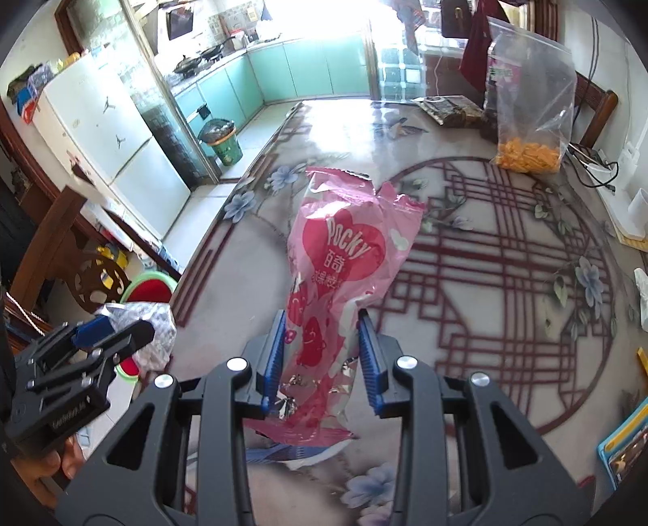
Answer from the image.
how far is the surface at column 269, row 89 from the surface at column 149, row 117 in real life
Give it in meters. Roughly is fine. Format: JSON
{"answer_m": 1.49}

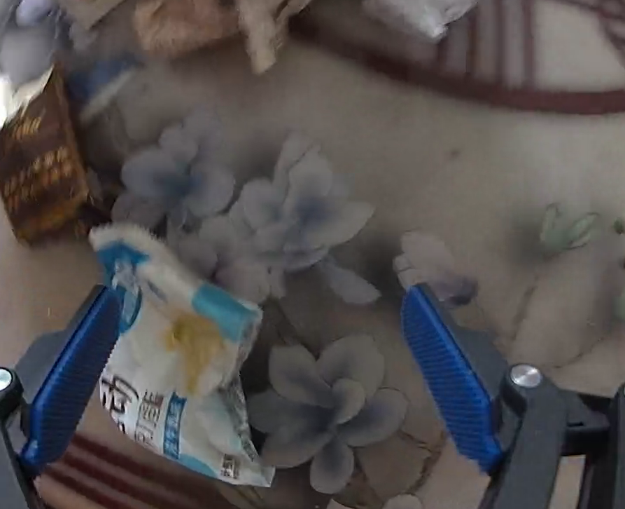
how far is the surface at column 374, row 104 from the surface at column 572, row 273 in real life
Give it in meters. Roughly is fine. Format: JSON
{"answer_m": 0.11}

